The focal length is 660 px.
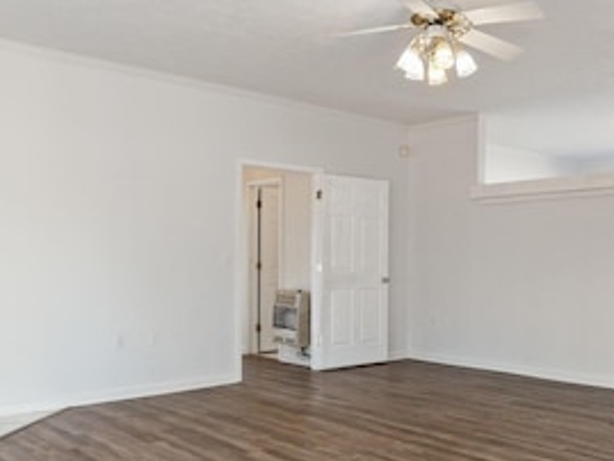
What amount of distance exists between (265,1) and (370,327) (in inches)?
171

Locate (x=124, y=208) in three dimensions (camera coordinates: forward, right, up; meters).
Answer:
(6.00, -1.53, 0.17)

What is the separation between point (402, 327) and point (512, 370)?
161 centimetres

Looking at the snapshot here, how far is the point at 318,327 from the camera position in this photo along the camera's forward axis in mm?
7237

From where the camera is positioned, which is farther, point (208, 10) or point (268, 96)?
point (268, 96)

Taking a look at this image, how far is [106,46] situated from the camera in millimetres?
5488

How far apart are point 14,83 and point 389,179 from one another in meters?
4.12

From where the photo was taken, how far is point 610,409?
508cm

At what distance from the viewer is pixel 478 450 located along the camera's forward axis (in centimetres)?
410

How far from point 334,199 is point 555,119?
296 cm

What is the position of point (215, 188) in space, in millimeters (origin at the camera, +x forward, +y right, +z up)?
(6506, -823, 386)

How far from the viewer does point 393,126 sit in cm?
804

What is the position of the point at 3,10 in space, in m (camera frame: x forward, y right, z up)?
(4.78, -1.97, 1.44)

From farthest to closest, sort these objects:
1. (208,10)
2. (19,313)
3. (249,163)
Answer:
(249,163) → (19,313) → (208,10)

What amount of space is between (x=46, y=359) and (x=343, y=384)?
8.61 feet

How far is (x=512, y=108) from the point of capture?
7.25 meters

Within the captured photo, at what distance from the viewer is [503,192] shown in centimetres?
711

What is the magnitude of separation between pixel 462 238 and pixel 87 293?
4080mm

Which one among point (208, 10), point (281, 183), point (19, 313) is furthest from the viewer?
point (281, 183)

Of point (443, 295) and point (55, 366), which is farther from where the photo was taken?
point (443, 295)

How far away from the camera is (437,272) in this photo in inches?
310

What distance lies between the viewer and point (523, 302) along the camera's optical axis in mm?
6894
